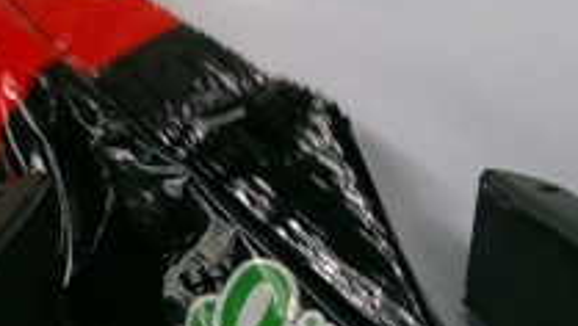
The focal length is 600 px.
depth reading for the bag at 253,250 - 8.5 centimetres.
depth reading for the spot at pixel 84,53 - 11.7 centimetres.
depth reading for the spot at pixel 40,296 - 7.4 centimetres.
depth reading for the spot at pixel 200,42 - 12.2 centimetres.
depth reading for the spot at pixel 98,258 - 8.2 centimetres.
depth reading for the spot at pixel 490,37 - 13.5 centimetres.
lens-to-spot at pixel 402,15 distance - 14.3 centimetres.
